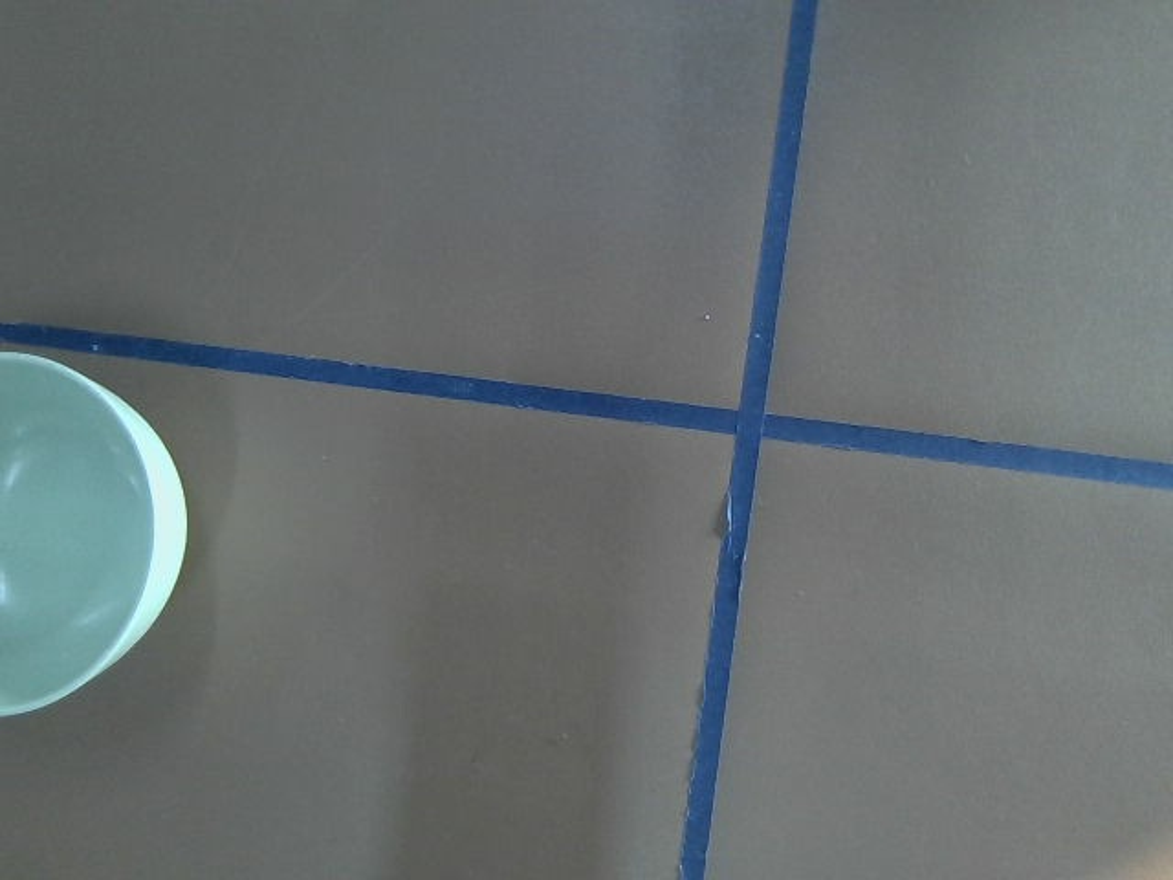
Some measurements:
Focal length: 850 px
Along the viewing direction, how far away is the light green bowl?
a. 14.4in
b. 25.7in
a
